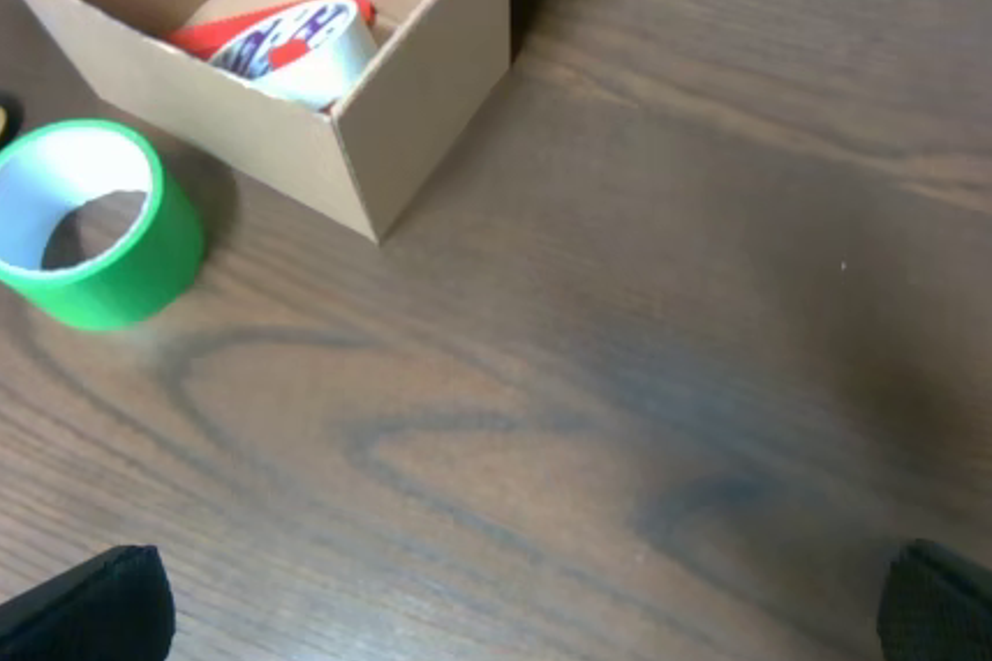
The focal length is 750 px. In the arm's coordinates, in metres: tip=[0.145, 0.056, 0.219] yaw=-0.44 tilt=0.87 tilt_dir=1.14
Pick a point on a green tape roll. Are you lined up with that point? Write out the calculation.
Green tape roll: at (77, 160)
Spot straight below the gripper: (527, 654)
Error right in the picture ≈ -0.222 m
Error up in the picture ≈ 0.218 m
Picture right, in the arm's axes = (cos(yaw), sin(yaw)) = (cos(-0.44), sin(-0.44)) = (0.905, -0.426)
Picture up, in the arm's axes = (-sin(yaw), cos(yaw)) = (0.426, 0.905)
Move = error right * picture right + error up * picture up = -0.222 * (0.905, -0.426) + 0.218 * (0.426, 0.905) = (-0.108, 0.292) m
Target = tip + move = (0.145, 0.056) + (-0.108, 0.292) = (0.037, 0.348) m
Distance to move = sqrt((-0.108)^2 + 0.292^2) = 0.311 m
Lined up (within 0.02 m)? 0.311 >= 0.02, so no
